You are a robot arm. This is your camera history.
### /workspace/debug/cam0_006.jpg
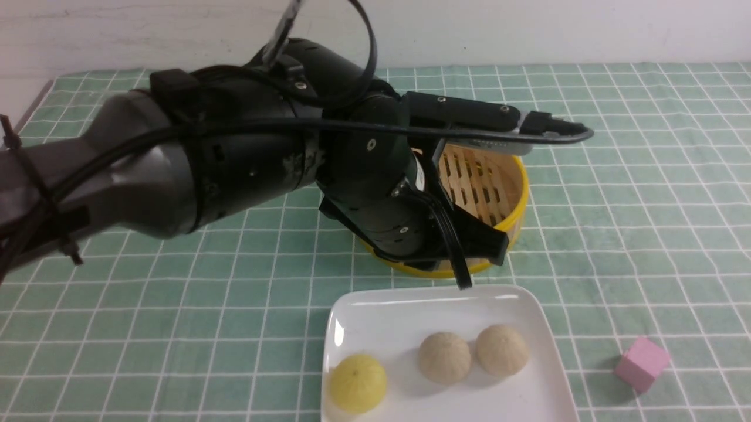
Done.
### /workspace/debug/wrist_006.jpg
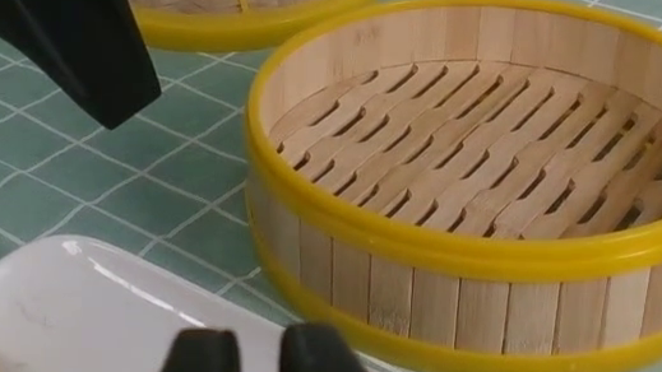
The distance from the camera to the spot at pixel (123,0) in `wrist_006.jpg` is 34 cm.
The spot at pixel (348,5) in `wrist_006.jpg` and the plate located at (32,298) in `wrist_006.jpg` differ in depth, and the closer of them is the plate located at (32,298) in `wrist_006.jpg`.
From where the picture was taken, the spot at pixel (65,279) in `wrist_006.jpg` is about 51 cm away.
